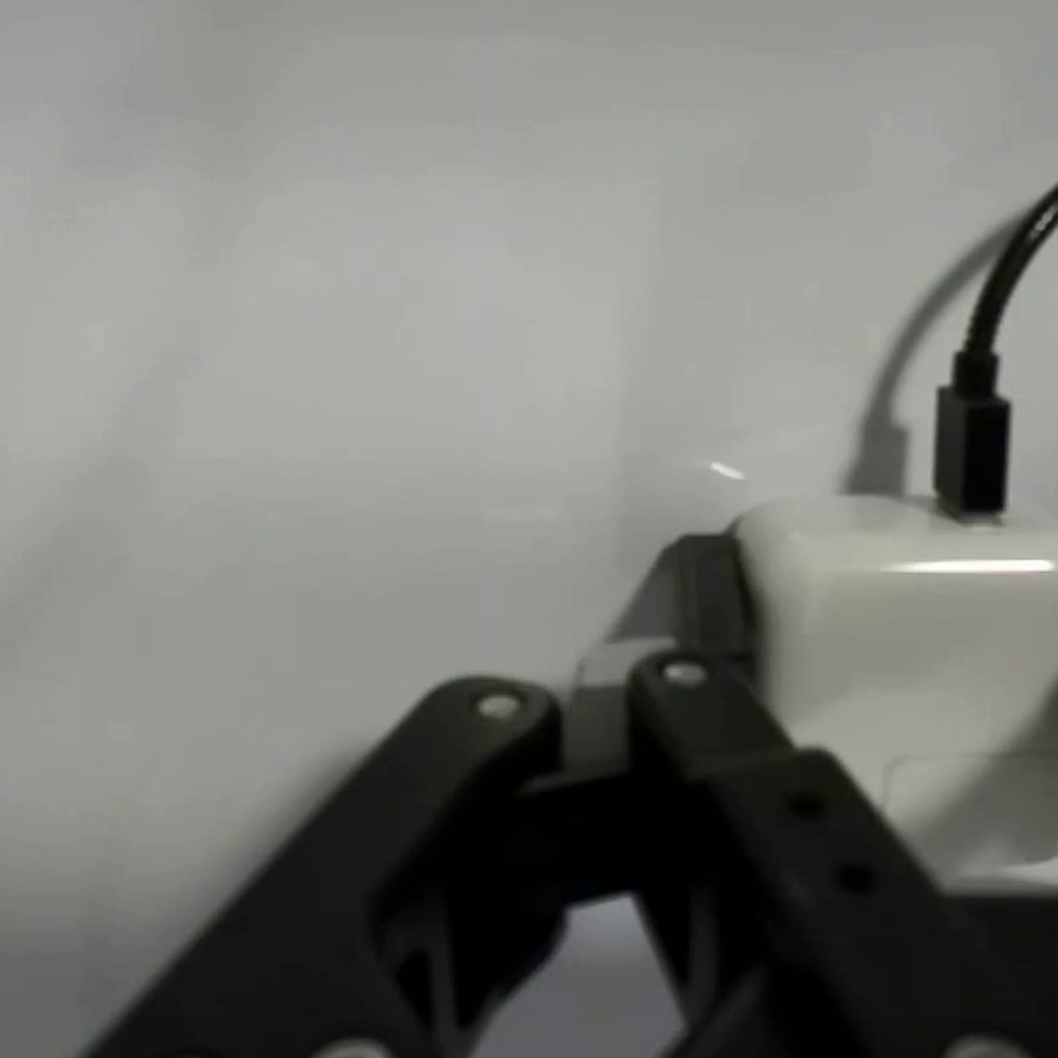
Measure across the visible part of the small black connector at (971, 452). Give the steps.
Real size ≈ 2.1 cm
Edge pixels: (969, 516), (976, 359)
Apparent size = sqrt((976 - 969)^2 + (516 - 359)^2) = 157 px
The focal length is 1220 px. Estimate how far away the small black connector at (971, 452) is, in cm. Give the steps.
Depth = focal length * real size / apparent size = 1220 * 2.1 / 157 = 16.3 cm
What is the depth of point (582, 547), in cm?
16.6
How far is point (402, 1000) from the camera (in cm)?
8.7
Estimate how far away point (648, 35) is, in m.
0.155
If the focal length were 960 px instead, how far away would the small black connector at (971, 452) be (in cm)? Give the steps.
Depth = focal length * real size / apparent size = 960 * 2.1 / 157 = 12.8 cm
